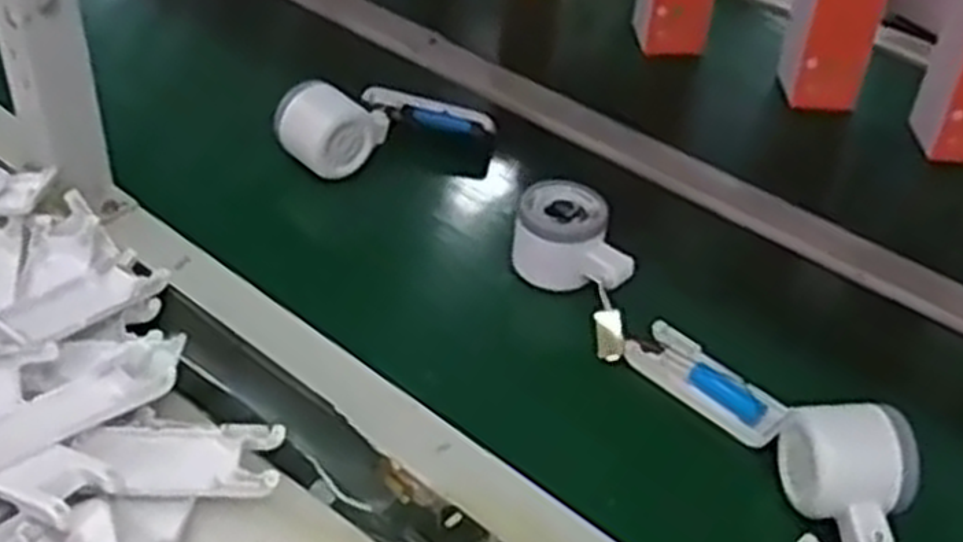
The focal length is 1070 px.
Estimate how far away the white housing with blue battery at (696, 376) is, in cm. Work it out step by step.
Edges: (627, 339), (774, 440)
True size ≈ 10.6 cm
Size in the image = sqrt((774 - 627)^2 + (440 - 339)^2) = 178 px
Distance from the camera = focal length * true size / size in the image = 1070 * 10.6 / 178 = 63.7 cm
